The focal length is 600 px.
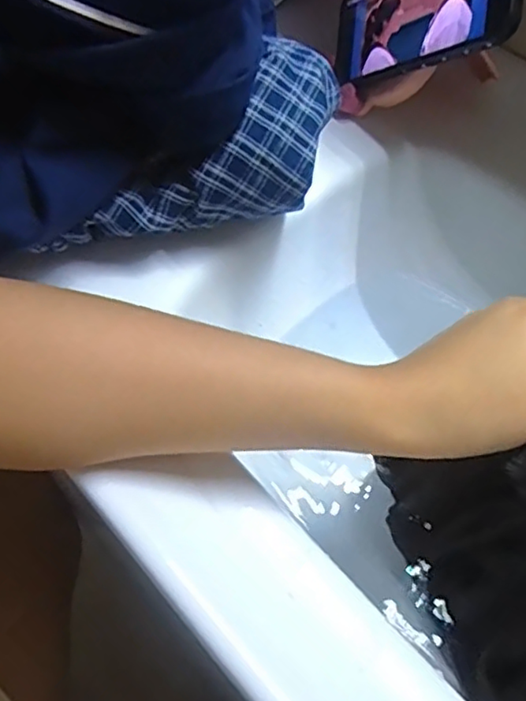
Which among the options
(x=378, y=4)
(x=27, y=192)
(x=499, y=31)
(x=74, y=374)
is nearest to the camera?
(x=74, y=374)

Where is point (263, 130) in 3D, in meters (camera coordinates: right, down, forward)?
(0.000, -0.117, 0.315)

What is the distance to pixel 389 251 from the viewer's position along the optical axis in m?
0.478

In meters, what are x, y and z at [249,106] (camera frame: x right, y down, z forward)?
(-0.007, -0.129, 0.311)

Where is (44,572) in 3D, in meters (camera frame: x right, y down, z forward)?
(-0.240, 0.243, 0.677)

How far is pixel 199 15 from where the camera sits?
0.257 meters

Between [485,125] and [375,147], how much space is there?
0.095 meters

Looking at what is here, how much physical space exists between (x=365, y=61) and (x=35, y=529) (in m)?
0.577

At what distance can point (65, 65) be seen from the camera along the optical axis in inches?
10.70

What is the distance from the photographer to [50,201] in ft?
0.947

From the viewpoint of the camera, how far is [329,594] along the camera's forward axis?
26.5 cm

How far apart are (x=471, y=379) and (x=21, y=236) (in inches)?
8.61

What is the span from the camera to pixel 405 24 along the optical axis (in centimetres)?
39.1

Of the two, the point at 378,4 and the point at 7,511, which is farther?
the point at 7,511

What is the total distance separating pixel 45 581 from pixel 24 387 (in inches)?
20.35

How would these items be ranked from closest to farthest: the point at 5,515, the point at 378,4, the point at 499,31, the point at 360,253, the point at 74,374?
the point at 74,374
the point at 499,31
the point at 378,4
the point at 360,253
the point at 5,515

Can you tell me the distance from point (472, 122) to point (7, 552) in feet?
2.016

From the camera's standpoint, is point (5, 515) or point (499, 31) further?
point (5, 515)

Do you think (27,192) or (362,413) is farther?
(27,192)

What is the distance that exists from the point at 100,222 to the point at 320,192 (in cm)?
16.2

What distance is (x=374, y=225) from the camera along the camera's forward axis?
46.8 cm

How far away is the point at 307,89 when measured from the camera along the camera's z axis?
1.069 ft

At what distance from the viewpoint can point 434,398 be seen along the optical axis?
24.9cm
